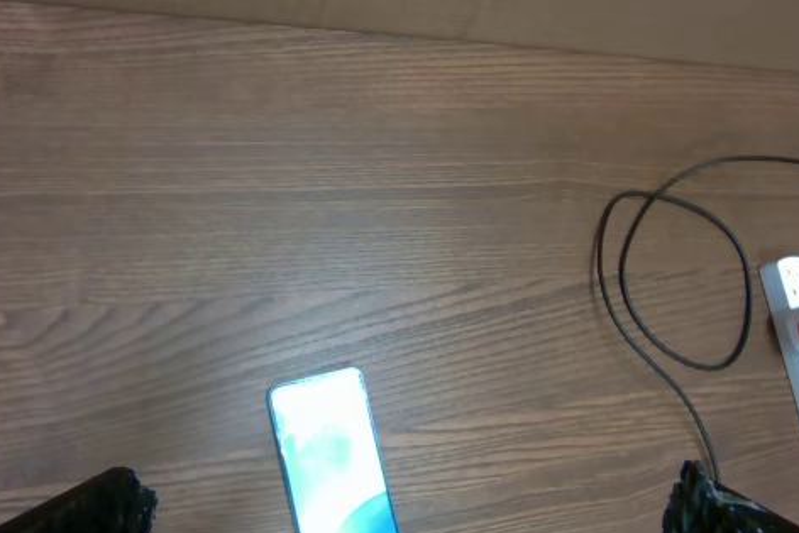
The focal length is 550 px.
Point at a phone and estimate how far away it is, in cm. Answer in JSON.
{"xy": [320, 412], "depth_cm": 43.4}
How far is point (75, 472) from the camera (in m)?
0.38
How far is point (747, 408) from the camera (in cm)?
57.7
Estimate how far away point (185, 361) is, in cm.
41.9
